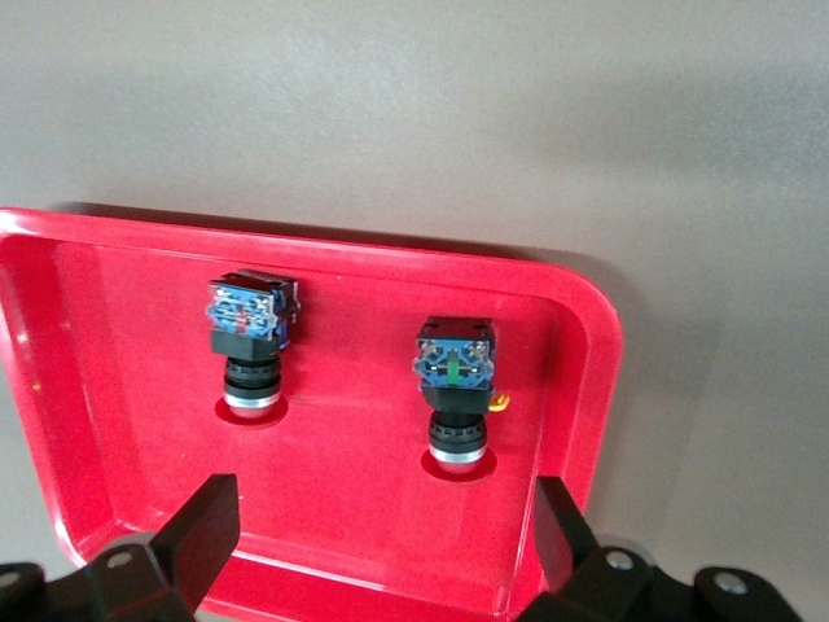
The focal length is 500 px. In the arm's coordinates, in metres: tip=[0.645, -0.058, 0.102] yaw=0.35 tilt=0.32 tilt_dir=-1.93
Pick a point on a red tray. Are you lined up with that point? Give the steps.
Red tray: pixel (355, 537)
Spot straight below the gripper: (430, 396)
Offset right in the picture ≈ -0.058 m
Offset up in the picture ≈ -0.126 m
Picture right, in the arm's axes = (cos(yaw), sin(yaw)) = (cos(0.35), sin(0.35)) = (0.939, 0.343)
Picture up, in the arm's axes = (-sin(yaw), cos(yaw)) = (-0.343, 0.939)
Move = offset right × picture right + offset up × picture up = -0.058 × (0.939, 0.343) + (-0.126) × (-0.343, 0.939) = (-0.011, -0.138) m
Target = tip + move = (0.645, -0.058) + (-0.011, -0.138) = (0.634, -0.196) m
Distance to move = √((-0.011)² + (-0.138)²) = 0.138 m
Lined up (within 0.02 m)? 0.138 ≥ 0.02, so no
